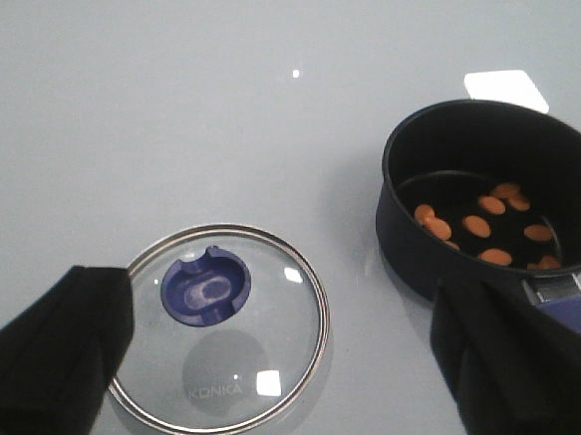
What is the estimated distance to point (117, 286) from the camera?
10.1 centimetres

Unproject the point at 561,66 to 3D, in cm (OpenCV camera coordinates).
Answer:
(32.0, -17.9, 57.5)

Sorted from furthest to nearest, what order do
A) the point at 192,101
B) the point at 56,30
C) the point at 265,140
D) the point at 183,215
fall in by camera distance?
the point at 56,30, the point at 192,101, the point at 265,140, the point at 183,215

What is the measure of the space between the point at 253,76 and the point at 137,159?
17.3 centimetres

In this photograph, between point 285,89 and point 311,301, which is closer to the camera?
point 311,301

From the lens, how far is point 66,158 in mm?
481

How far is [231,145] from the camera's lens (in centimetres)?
49.3

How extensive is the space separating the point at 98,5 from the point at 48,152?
277 millimetres

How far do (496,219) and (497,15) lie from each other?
358 millimetres

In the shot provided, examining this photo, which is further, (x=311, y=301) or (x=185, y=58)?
(x=185, y=58)

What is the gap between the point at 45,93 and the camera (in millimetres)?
539

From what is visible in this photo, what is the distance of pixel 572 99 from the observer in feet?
1.767

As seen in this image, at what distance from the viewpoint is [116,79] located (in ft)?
1.824

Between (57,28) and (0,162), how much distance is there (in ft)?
0.769

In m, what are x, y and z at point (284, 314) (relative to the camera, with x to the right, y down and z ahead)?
(-0.005, 0.075, 0.384)

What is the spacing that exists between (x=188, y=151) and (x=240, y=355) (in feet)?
0.715

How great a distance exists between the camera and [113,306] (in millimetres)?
99

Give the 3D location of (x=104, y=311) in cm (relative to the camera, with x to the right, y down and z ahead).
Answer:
(-3.6, 1.8, 9.5)

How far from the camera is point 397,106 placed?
0.530 m

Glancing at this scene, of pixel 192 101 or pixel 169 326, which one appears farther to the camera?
pixel 192 101

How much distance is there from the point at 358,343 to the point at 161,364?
144mm

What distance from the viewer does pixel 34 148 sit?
1.601 ft

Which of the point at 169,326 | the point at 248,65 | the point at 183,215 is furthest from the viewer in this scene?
the point at 248,65
